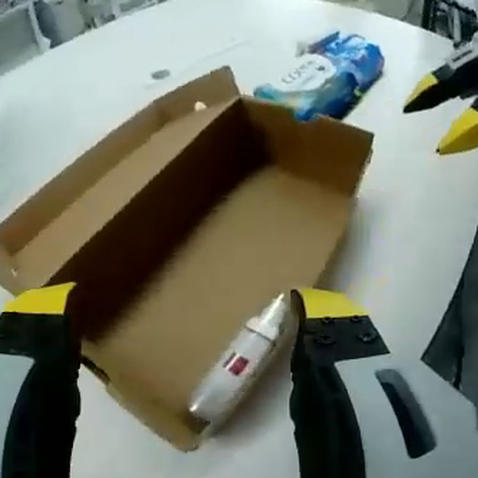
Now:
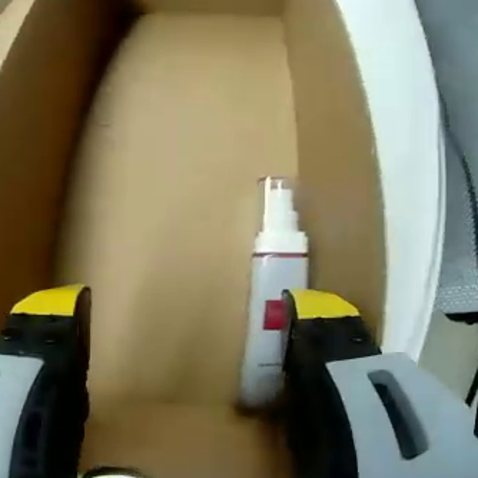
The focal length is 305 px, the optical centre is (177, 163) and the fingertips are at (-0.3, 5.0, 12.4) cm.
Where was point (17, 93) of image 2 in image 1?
[167, 185]
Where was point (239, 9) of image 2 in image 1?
[328, 184]
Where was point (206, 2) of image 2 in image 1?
[308, 171]
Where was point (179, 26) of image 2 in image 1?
[286, 181]
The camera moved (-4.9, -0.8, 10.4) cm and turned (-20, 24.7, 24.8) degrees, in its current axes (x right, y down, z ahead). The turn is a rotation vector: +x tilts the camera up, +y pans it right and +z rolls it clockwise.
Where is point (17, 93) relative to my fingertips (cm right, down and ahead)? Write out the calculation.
Match in image 1: (167, 185)
Lens distortion: too large to triangulate
Estimated depth ≈ 13.7 cm
Right of the camera ≈ -8.1 cm
Down from the camera ≈ -3.6 cm
Offset = (right, down, depth) − fingertips = (-8.1, -3.6, 13.7) − (-0.3, 5.0, 12.4) = (-7.8, -8.6, 1.3) cm
Would the fingertips close on that exact spot? no
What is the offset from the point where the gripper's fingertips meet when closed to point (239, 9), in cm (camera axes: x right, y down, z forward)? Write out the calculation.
Match in image 1: (328, 184)
Lens distortion: too large to triangulate
Estimated depth ≈ 22.2 cm
Right of the camera ≈ 5.1 cm
Down from the camera ≈ -12.6 cm
Offset = (right, down, depth) − fingertips = (5.1, -12.6, 22.2) − (-0.3, 5.0, 12.4) = (5.4, -17.6, 9.8) cm
Would the fingertips close on that exact spot? no
